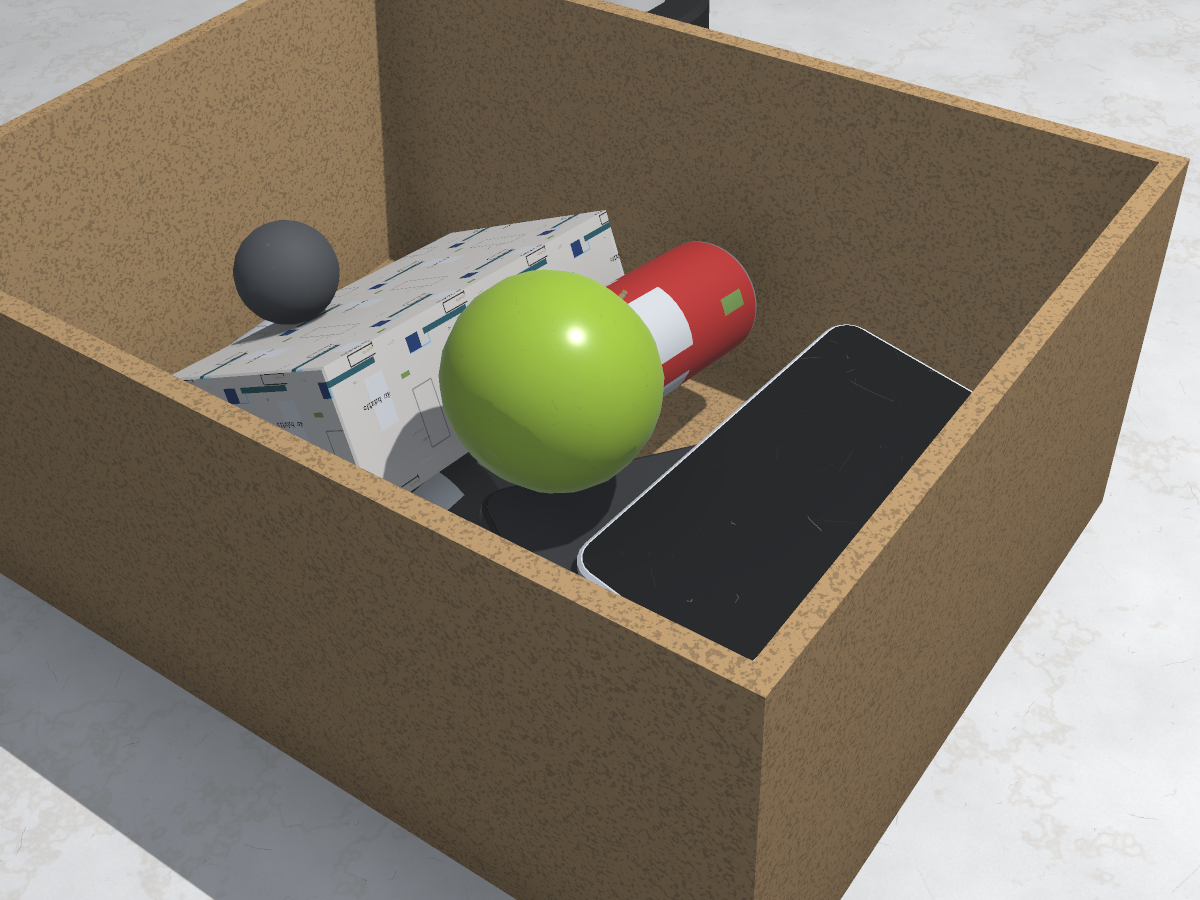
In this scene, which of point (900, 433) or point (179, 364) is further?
point (179, 364)

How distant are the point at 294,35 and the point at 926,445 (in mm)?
356

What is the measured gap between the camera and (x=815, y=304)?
66.8 cm

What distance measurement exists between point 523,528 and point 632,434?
59mm

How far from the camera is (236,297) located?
2.359 ft

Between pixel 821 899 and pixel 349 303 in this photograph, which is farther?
pixel 349 303

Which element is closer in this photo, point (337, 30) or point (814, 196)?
point (814, 196)

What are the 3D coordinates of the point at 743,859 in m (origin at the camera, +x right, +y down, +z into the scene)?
(0.039, 0.112, 0.402)

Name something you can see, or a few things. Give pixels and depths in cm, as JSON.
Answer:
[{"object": "phone", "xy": [775, 490], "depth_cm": 53.1}]

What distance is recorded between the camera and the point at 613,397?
0.49 m

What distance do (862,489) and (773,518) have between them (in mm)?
35

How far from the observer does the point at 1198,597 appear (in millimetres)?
601

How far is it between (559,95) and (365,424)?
0.741ft

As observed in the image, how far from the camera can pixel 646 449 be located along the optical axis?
0.68 m

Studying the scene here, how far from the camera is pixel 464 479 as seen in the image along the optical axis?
598 millimetres

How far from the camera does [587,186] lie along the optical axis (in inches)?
28.05

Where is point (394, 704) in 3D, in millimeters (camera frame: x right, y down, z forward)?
(-67, 82, 478)

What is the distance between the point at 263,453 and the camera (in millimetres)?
434
